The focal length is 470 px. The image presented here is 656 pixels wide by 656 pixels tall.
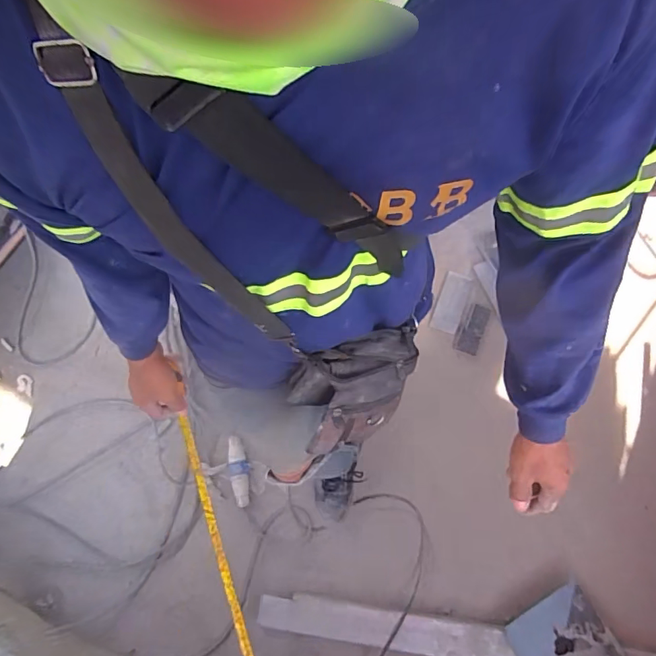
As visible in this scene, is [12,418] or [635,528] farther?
[12,418]

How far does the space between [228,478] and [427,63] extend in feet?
4.283

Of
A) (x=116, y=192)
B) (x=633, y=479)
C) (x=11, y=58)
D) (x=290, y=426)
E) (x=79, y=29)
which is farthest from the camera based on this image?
(x=633, y=479)

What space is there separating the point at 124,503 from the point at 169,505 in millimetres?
149

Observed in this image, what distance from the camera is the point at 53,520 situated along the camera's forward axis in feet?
4.451

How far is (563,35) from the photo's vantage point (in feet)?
0.718

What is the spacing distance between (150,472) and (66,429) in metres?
0.314

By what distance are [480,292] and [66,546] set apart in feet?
4.715

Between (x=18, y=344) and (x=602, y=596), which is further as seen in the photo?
(x=18, y=344)

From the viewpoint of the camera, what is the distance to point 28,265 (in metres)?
1.613

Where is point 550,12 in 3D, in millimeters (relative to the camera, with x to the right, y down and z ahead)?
(99, -140, 208)

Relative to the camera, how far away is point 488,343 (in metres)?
1.464

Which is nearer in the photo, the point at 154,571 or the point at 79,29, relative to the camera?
the point at 79,29

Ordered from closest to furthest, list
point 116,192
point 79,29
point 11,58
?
point 79,29 < point 11,58 < point 116,192

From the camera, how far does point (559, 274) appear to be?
45.1 centimetres

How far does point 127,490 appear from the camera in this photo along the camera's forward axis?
4.485 feet

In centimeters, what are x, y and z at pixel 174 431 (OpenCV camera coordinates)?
(-46.5, 31.5, 142.0)

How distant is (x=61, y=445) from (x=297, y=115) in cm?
151.2

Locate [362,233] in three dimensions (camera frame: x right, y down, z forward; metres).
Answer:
(0.024, -0.066, 0.325)

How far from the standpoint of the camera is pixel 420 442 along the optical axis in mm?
1399

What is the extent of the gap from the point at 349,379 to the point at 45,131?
38.6 cm

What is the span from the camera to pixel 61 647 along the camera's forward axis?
44.79 inches

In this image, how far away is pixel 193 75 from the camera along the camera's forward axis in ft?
0.576
